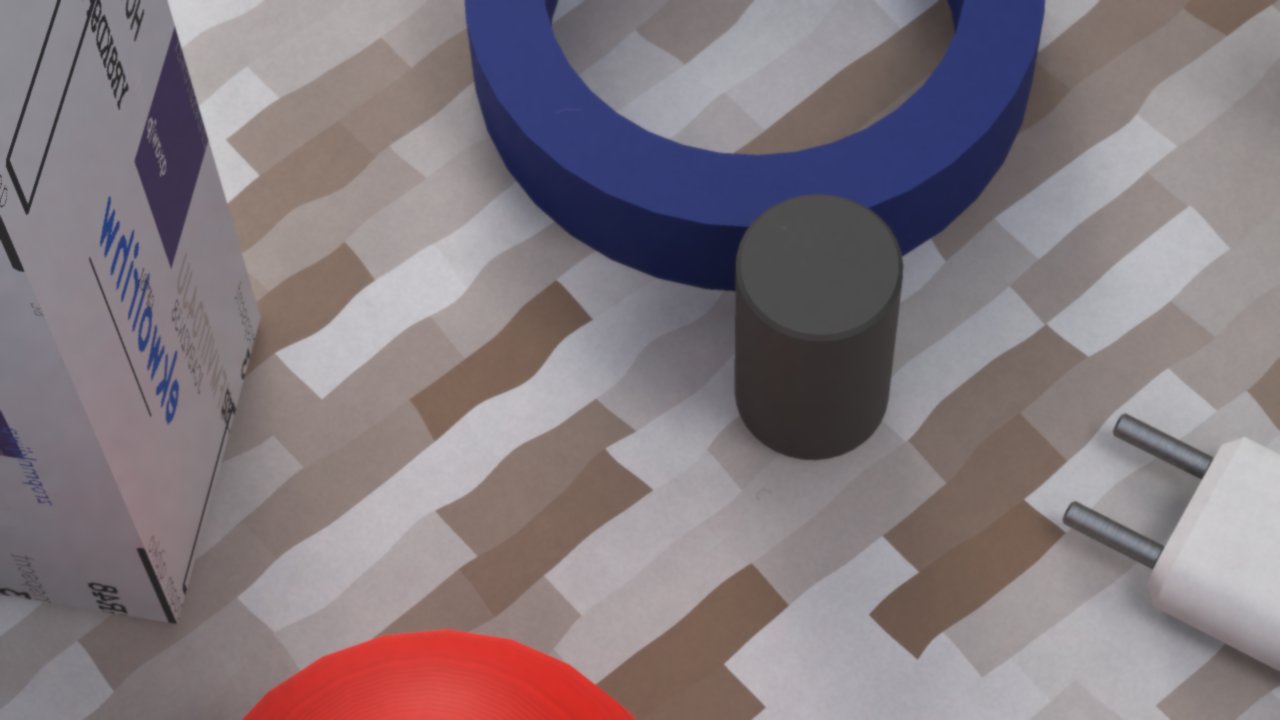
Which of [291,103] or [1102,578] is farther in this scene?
[291,103]

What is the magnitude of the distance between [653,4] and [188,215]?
0.407ft

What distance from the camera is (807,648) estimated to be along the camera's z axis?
50.7 centimetres

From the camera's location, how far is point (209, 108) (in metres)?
0.558

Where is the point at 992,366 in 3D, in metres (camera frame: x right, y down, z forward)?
(0.062, 0.001, 0.530)

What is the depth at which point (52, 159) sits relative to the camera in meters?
0.403

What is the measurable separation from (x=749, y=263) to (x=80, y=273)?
116 millimetres

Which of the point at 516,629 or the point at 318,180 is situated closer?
the point at 516,629

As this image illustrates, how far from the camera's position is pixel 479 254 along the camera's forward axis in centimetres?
54.3

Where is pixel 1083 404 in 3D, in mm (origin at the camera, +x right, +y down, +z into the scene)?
(78, 8, 526)

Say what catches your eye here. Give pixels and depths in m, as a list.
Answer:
- plug (1210, 541): 0.498 m

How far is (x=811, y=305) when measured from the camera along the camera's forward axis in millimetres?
483

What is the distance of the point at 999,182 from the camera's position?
0.547m

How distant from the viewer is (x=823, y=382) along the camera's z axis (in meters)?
0.495

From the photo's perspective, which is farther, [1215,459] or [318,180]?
[318,180]

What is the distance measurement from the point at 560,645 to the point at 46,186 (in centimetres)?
14.4

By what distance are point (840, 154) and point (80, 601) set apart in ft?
0.496

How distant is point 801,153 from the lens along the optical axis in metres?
0.523
